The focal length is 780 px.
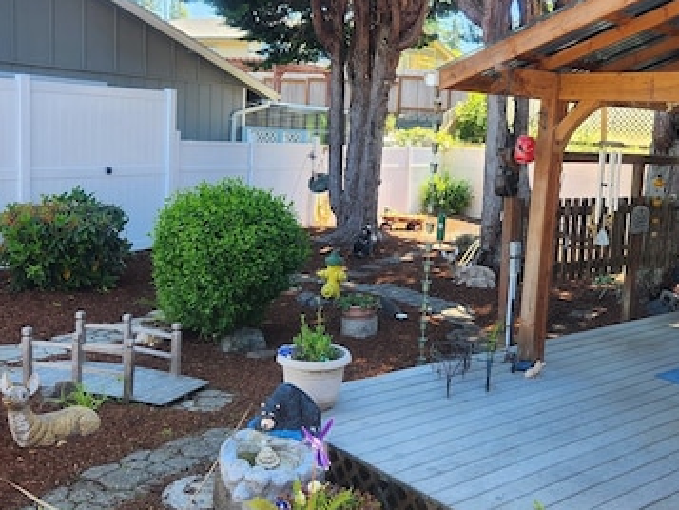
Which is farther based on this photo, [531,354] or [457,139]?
[457,139]

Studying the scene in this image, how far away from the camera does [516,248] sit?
19.4 feet

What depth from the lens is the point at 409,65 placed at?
3041 centimetres

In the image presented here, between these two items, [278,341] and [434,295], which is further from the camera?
[434,295]

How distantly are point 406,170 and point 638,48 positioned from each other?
10.2 m

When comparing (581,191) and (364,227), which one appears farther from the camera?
(581,191)

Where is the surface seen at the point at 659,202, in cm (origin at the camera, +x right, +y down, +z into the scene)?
(336, -55, 789)

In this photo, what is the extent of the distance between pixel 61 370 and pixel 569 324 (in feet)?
15.8

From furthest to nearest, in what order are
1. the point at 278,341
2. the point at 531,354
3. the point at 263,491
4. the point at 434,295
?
1. the point at 434,295
2. the point at 278,341
3. the point at 531,354
4. the point at 263,491

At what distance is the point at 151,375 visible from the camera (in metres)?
5.93

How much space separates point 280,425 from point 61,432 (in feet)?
4.92

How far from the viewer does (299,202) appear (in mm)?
13598

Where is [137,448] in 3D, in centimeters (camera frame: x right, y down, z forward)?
(-116, 112, 473)

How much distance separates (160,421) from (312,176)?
7.89 meters

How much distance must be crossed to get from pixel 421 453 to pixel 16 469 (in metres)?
2.17

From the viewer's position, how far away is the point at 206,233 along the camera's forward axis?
21.0 feet

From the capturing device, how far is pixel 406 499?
3.91m

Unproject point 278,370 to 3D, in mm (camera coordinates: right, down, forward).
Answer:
(-461, 892, 6193)

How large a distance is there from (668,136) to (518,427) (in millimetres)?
6500

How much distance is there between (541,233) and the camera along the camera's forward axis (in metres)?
5.51

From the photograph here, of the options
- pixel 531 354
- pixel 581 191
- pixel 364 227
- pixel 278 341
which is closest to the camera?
pixel 531 354

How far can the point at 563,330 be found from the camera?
773 centimetres

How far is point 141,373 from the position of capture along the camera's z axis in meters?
5.97
